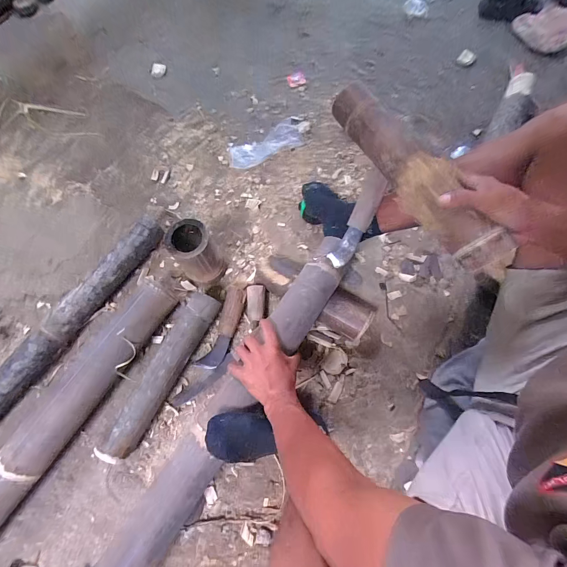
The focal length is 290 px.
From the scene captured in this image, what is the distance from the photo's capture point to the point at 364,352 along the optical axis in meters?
0.656

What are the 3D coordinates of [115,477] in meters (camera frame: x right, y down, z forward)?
(-0.340, 0.392, 0.592)

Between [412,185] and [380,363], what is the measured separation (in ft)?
1.288

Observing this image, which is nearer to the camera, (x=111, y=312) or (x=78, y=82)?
(x=111, y=312)

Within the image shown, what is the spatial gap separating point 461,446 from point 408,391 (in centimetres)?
22.9

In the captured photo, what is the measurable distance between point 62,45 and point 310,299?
1.357 metres

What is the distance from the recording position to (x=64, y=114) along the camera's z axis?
98.8 cm

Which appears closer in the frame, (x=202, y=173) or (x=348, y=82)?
(x=202, y=173)

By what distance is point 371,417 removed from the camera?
0.613 m

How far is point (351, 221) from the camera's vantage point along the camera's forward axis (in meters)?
0.576

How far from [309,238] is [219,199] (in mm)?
279

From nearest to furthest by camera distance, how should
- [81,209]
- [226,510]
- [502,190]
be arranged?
[502,190] → [226,510] → [81,209]

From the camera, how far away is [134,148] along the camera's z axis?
2.940 ft

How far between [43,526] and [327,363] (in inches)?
25.29

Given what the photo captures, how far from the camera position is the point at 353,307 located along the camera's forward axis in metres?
0.643

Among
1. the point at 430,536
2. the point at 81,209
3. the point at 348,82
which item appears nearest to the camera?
the point at 430,536

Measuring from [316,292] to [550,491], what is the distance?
1.471 ft

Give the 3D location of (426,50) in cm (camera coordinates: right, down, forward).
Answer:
(44.7, -72.8, 91.6)

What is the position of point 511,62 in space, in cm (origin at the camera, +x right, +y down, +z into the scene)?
(69.4, -67.2, 89.1)

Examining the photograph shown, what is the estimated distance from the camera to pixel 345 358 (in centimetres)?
65.7

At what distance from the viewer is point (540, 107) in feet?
2.800

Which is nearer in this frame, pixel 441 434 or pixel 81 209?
pixel 441 434

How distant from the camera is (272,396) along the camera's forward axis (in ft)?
1.603
